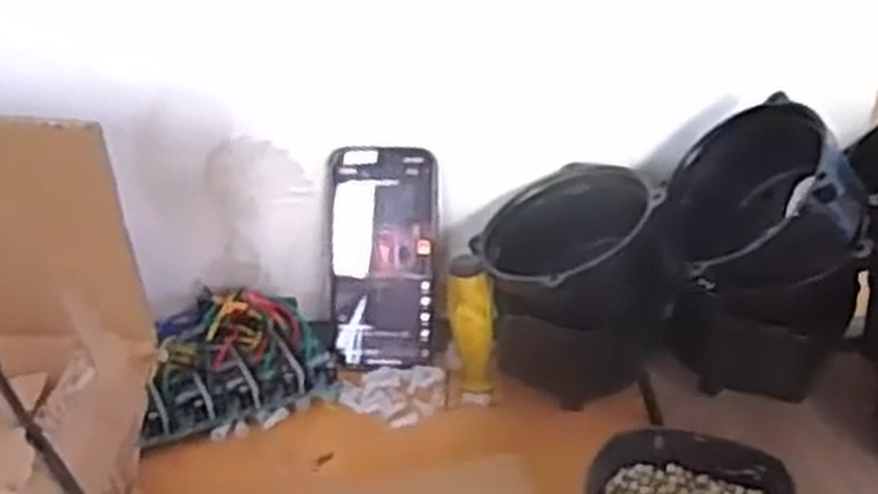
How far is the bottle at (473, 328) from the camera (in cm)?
75.9
